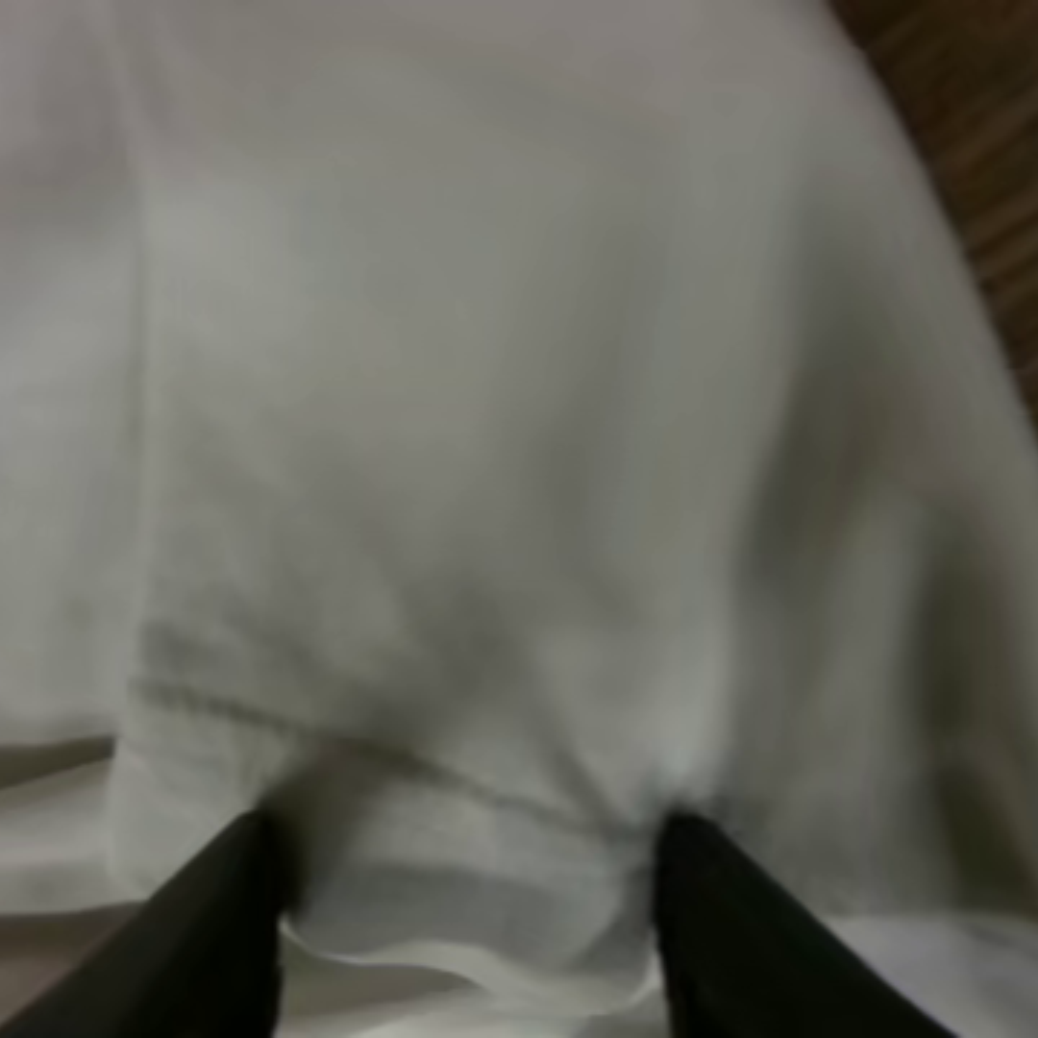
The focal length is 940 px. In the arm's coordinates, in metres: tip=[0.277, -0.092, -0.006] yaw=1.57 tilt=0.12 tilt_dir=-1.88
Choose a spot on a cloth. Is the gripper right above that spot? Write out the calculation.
Cloth: at (295, 405)
Spot straight below the gripper: (485, 859)
Error right in the picture ≈ -0.017 m
Error up in the picture ≈ 0.046 m
Picture right, in the arm's axes = (cos(yaw), sin(yaw)) = (cos(1.57), sin(1.57)) = (0.001, 1.000)
Picture up, in the arm's axes = (-sin(yaw), cos(yaw)) = (-1.000, 0.001)
Move = error right × picture right + error up × picture up = -0.017 × (0.001, 1.000) + 0.046 × (-1.000, 0.001) = (-0.046, -0.017) m
New position = tip + move = (0.277, -0.092) + (-0.046, -0.017) = (0.231, -0.109) m
Distance to move = √((-0.046)² + (-0.017)²) = 0.049 m
Lined up (within 0.02 m)? 0.049 ≥ 0.02, so no
